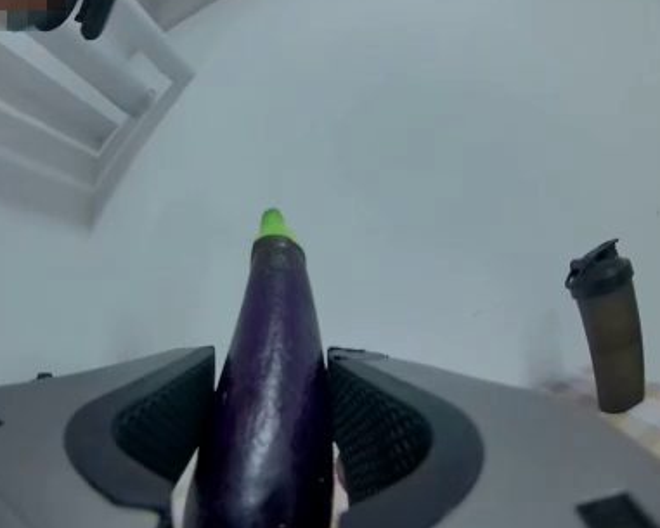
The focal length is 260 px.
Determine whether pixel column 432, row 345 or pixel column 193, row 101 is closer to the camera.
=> pixel column 432, row 345
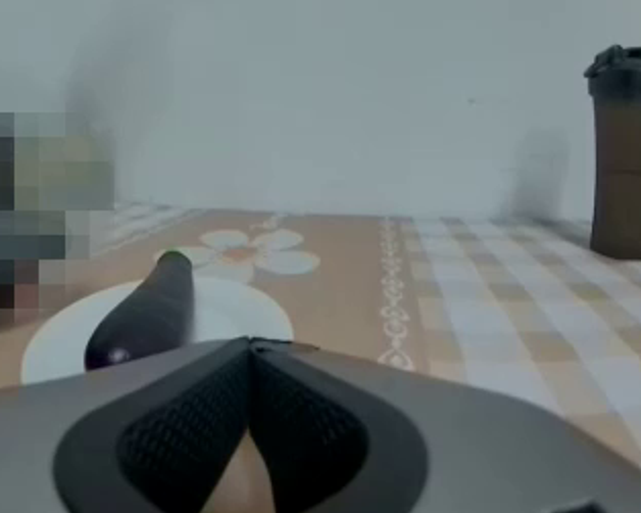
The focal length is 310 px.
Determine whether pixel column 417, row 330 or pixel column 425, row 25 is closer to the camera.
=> pixel column 417, row 330
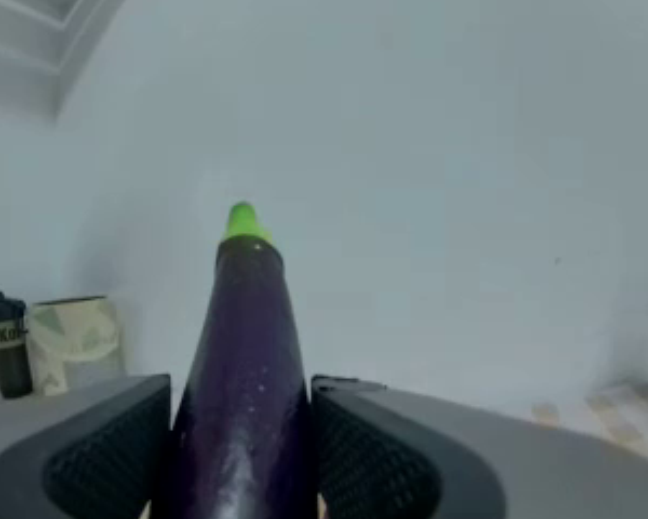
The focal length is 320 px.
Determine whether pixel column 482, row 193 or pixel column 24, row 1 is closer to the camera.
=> pixel column 482, row 193
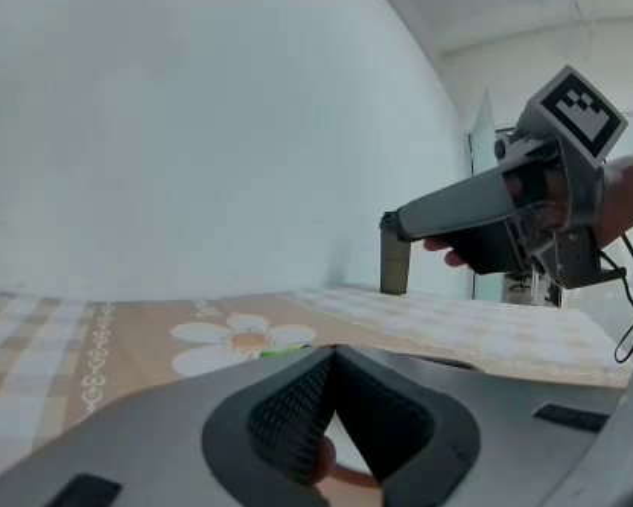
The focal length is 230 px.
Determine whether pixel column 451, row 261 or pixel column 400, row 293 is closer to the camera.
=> pixel column 451, row 261
